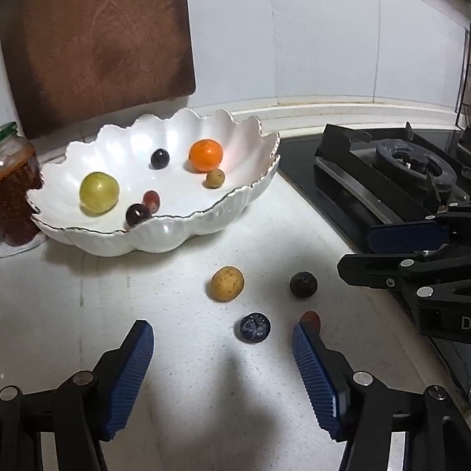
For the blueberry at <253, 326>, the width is 0.9 inches.
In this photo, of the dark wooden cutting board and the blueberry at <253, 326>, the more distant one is the dark wooden cutting board.
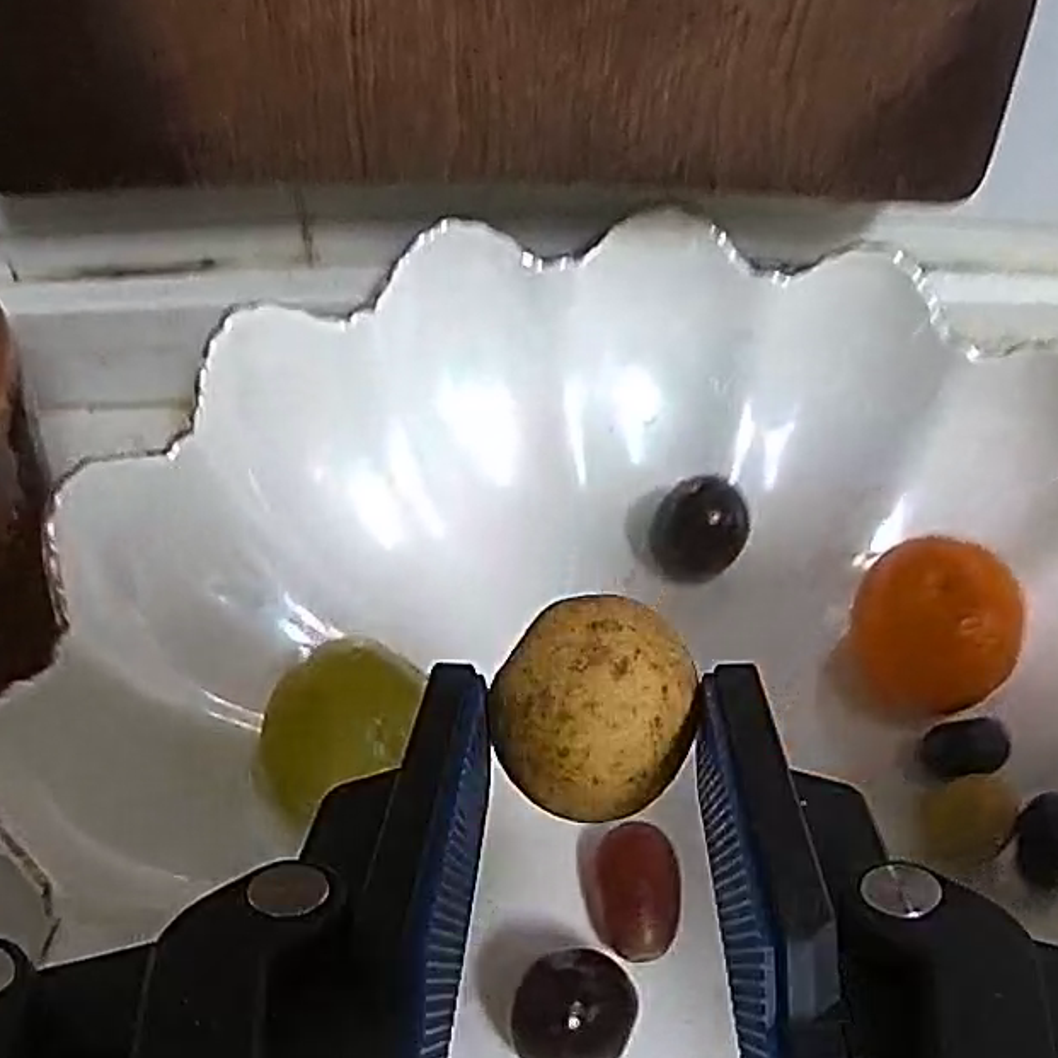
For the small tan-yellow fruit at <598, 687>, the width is 0.9 inches.
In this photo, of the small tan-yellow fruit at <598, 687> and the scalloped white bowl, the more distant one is the scalloped white bowl.
